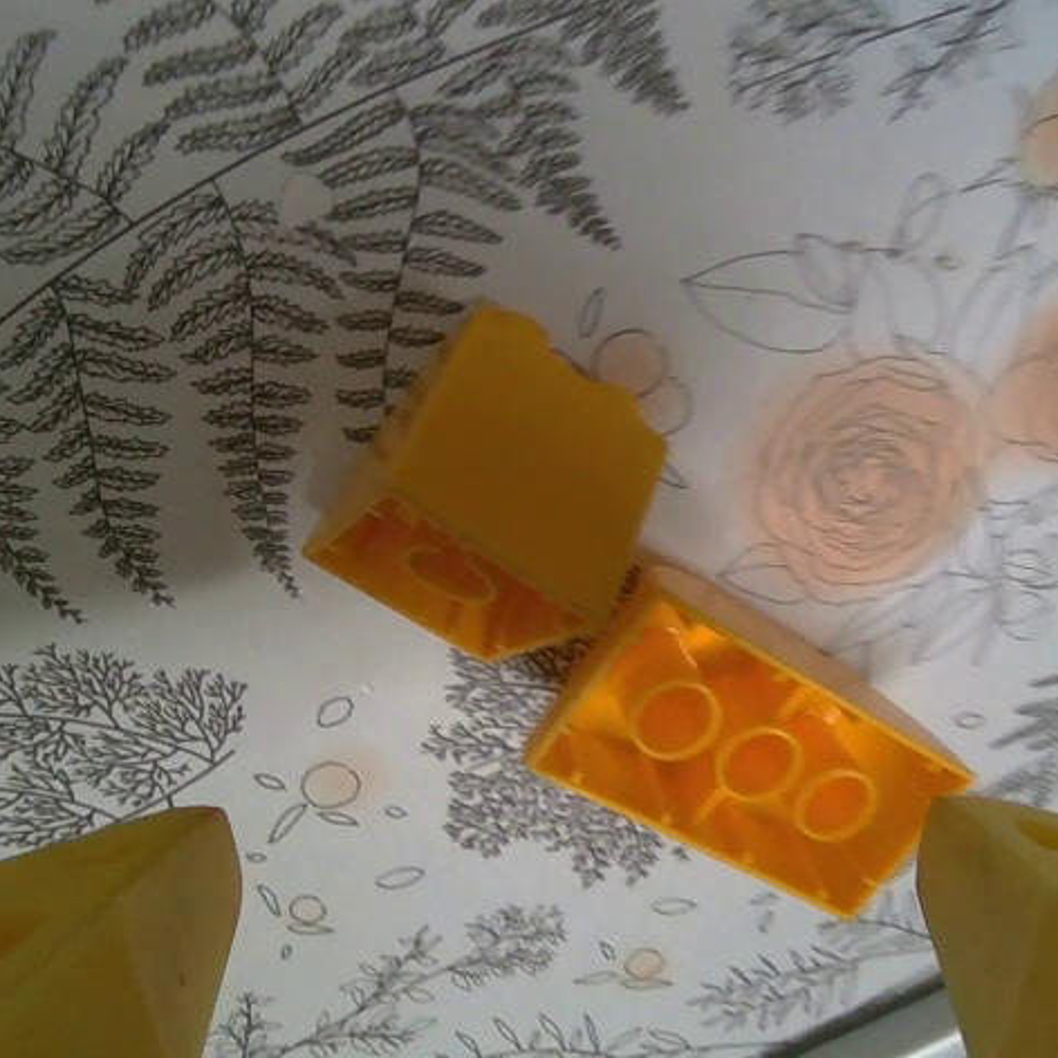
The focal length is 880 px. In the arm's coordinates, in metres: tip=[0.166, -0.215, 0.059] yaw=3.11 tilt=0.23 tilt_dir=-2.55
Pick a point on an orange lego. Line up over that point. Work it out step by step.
Orange lego: at (487, 518)
Spot straight below the gripper: (540, 717)
Gap right in the image ≈ -0.006 m
Gap up in the image ≈ 0.032 m
Image right, in the arm's axes = (cos(yaw), sin(yaw)) = (cos(3.11), sin(3.11)) = (-1.000, 0.032)
Image up, in the arm's axes = (-sin(yaw), cos(yaw)) = (-0.032, -1.000)
Move = gap right * image right + gap up * image up = -0.006 * (-1.000, 0.032) + 0.032 * (-0.032, -1.000) = (0.005, -0.032) m
Target = tip + move = (0.166, -0.215) + (0.005, -0.032) = (0.171, -0.247) m
Distance to move = sqrt(0.005^2 + (-0.032)^2) = 0.032 m
Lined up to begin with (within 0.02 m)? 0.032 >= 0.02, so no
